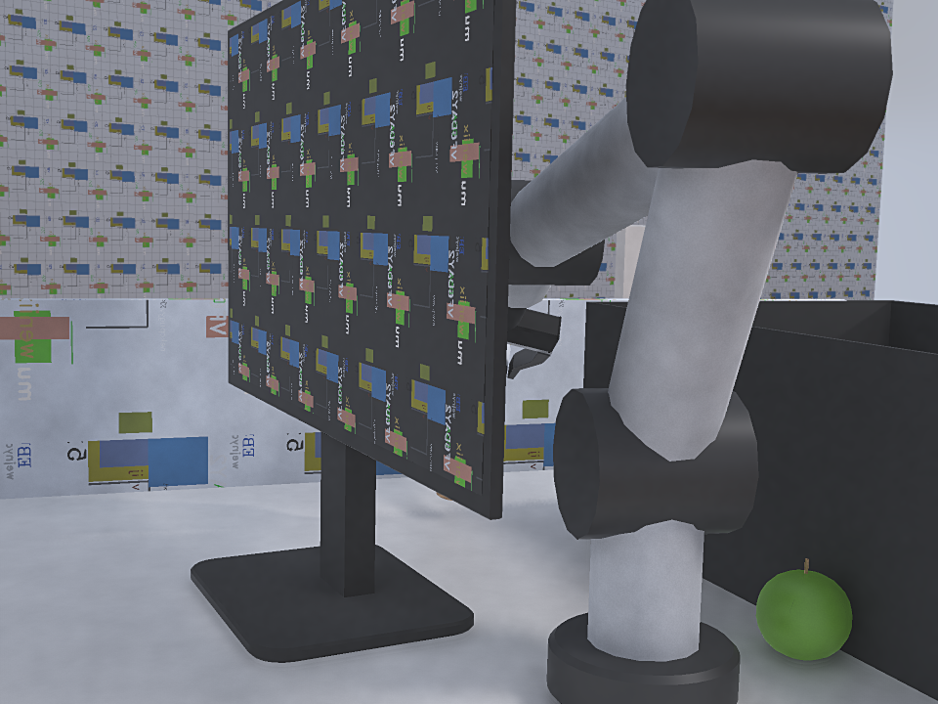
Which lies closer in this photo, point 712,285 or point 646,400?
point 712,285

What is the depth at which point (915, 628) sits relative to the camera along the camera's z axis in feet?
2.36

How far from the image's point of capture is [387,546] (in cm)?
101.4

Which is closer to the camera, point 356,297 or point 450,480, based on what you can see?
point 450,480

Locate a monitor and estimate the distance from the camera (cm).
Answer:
(367, 293), 75.2 cm

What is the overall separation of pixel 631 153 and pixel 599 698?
321 mm

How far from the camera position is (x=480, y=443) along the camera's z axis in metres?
0.61

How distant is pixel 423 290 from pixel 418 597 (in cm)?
28.5

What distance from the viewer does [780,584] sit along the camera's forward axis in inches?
29.95

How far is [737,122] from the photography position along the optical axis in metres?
0.52

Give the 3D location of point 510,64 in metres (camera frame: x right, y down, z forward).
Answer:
(0.022, -0.151, 0.580)

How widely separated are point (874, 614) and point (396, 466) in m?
0.34

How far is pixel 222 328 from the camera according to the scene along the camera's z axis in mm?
1202

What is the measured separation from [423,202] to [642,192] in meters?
0.13

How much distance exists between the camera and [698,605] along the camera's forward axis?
0.68 meters

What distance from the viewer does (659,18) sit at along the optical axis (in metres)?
0.55

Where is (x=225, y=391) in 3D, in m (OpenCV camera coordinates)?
(-0.268, 0.043, 1.211)

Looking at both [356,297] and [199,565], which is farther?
[199,565]
